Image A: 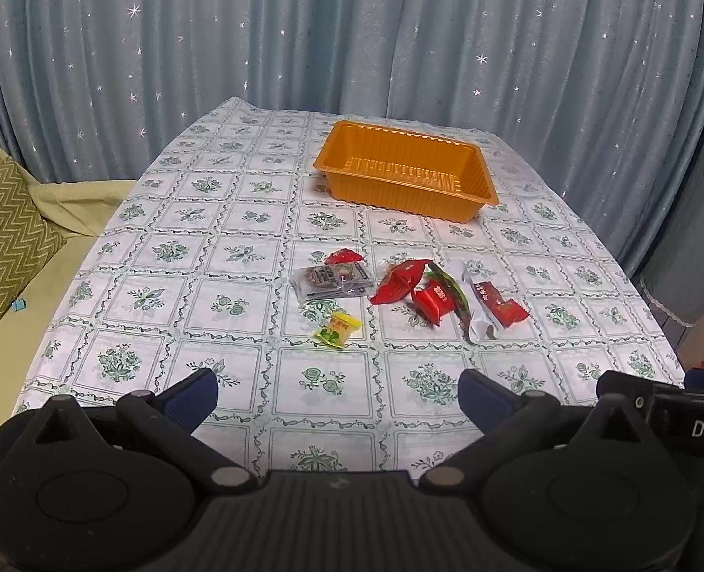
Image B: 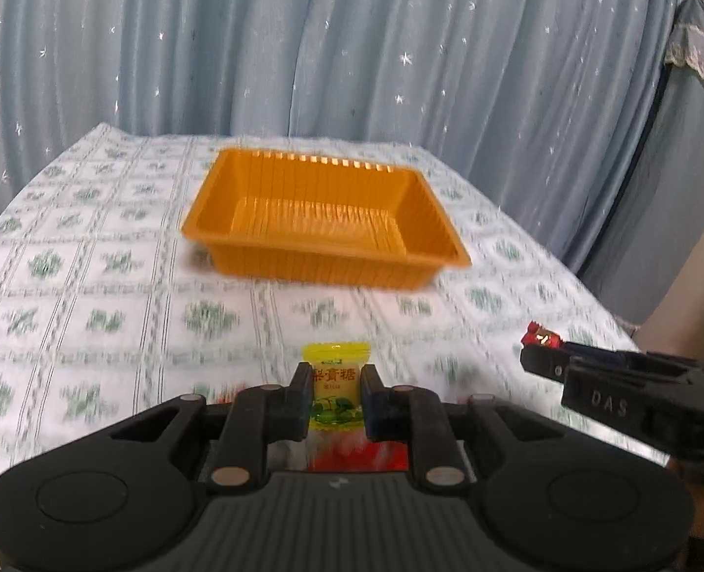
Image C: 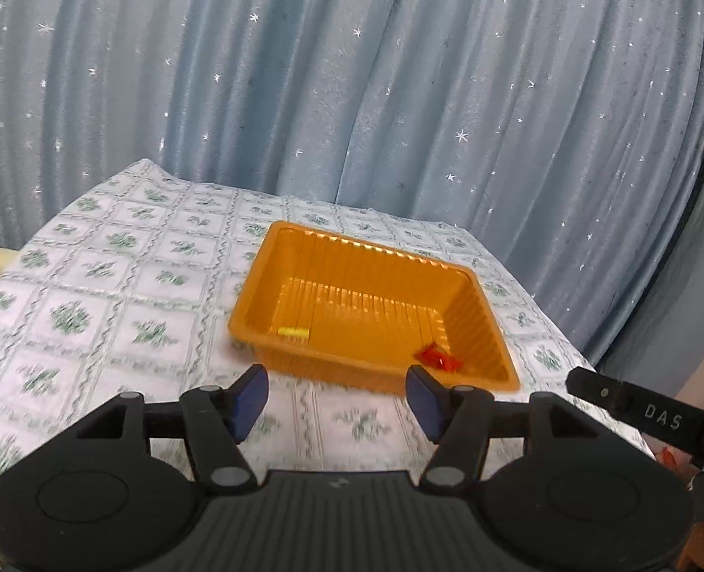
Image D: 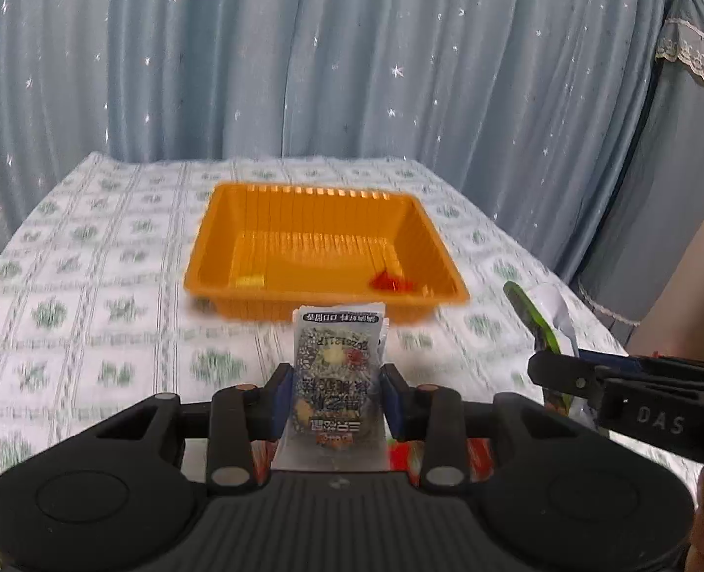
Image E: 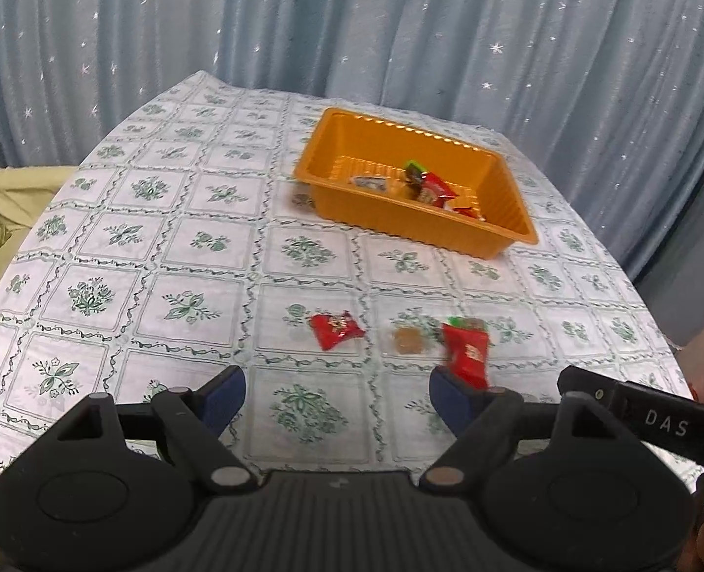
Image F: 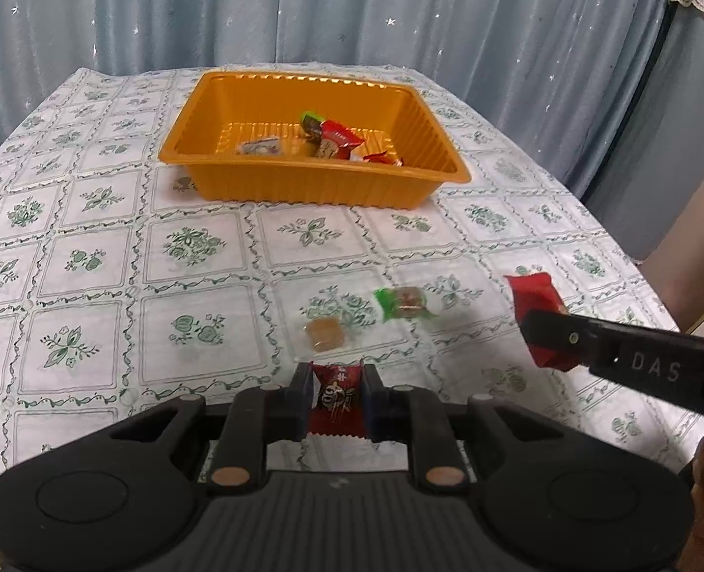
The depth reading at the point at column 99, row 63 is 20.2in.
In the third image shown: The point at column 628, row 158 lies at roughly 36.3in from the camera.
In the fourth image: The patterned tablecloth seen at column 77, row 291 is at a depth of 13.3in.
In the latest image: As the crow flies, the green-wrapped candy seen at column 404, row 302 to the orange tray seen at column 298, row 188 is 5.4in.
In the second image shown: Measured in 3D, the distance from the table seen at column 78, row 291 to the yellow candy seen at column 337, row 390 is 11.8in.
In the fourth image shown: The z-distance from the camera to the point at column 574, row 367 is 6.1in.
